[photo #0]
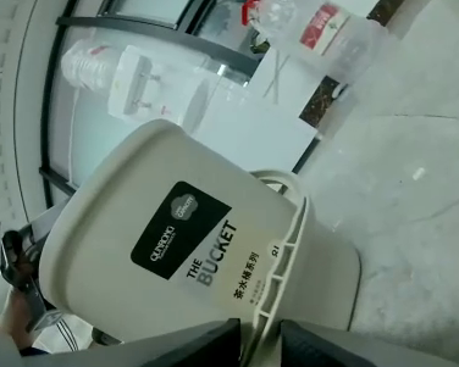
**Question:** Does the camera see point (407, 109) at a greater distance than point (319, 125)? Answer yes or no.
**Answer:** No.

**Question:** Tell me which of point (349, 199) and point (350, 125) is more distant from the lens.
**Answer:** Point (350, 125).

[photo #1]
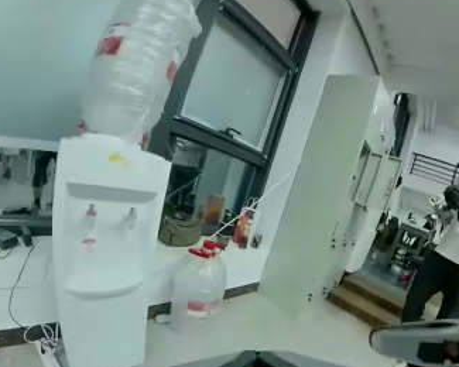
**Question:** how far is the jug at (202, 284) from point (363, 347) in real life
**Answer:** Around 127.7 centimeters.

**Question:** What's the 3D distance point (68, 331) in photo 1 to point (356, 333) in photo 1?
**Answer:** Around 181.7 centimeters.

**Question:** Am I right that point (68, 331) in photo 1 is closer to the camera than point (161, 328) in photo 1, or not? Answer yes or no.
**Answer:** Yes.

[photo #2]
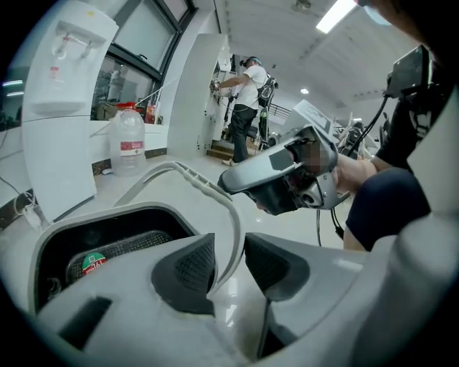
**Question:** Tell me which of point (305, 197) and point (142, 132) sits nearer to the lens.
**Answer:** Point (305, 197).

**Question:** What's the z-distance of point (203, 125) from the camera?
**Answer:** Around 132.8 centimeters.

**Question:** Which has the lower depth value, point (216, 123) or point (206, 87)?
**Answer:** Point (206, 87).

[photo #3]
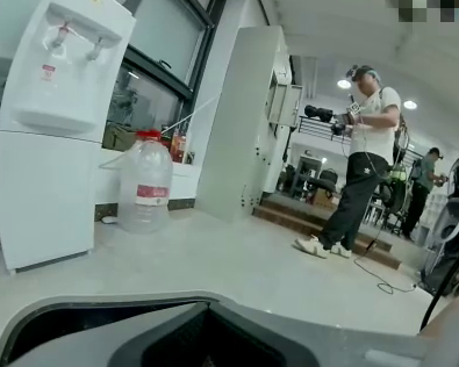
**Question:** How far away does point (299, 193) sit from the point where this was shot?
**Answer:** Around 308.2 centimeters.

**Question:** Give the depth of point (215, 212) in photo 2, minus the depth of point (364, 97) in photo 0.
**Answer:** 15.1 centimeters.

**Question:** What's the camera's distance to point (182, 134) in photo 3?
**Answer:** Around 144.5 centimeters.

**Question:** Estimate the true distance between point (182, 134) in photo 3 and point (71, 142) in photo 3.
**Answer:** Around 111.1 centimeters.

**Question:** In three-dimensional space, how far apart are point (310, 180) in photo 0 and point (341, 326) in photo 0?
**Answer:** Around 40.4 centimeters.

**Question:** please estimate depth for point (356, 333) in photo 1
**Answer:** Around 119.5 centimeters.

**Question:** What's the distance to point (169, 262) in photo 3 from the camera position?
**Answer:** Around 60.5 centimeters.

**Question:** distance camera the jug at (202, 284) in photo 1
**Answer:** Around 90.5 centimeters.

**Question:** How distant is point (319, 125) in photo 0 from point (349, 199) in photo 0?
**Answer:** Around 65.6 centimeters.

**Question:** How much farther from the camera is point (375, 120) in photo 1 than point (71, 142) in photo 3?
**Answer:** 99.0 centimeters.

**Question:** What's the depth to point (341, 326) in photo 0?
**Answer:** Around 9.3 centimeters.

